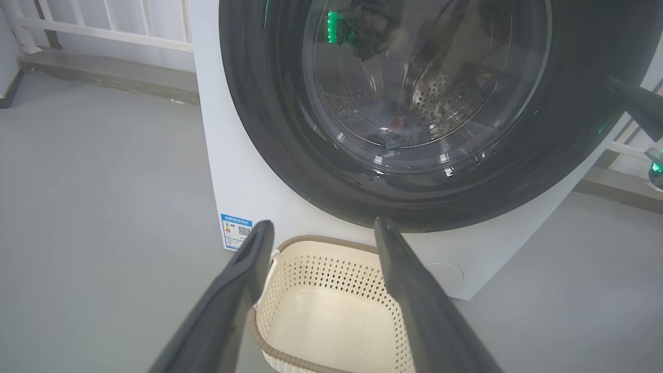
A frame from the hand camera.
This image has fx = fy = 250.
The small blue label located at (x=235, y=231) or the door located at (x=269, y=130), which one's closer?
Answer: The door
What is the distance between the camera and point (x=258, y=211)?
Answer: 0.464 m
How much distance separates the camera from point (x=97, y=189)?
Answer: 0.607 m
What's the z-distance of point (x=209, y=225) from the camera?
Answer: 0.600 m
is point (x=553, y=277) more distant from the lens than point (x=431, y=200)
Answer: Yep
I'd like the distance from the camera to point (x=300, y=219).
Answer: 0.460 m
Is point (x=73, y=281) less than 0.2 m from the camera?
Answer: Nope
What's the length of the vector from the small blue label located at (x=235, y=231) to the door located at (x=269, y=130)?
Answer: 0.260 m
